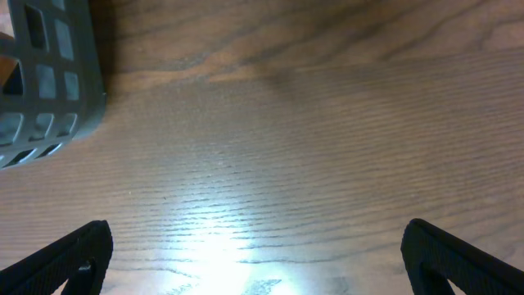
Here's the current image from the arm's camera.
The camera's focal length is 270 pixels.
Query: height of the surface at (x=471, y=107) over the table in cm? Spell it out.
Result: zero centimetres
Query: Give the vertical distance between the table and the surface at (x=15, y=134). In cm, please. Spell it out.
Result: nine centimetres
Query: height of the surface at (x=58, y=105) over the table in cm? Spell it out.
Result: seven centimetres
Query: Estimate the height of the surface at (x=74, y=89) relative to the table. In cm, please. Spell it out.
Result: five centimetres
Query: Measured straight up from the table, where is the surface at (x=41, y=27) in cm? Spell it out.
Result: seven centimetres
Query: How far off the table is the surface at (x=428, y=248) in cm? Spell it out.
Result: fifteen centimetres
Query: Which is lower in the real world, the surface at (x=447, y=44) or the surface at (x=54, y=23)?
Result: the surface at (x=447, y=44)
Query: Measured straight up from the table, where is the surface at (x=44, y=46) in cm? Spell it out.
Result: seven centimetres
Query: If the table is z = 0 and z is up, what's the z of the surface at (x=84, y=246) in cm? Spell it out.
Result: sixteen centimetres
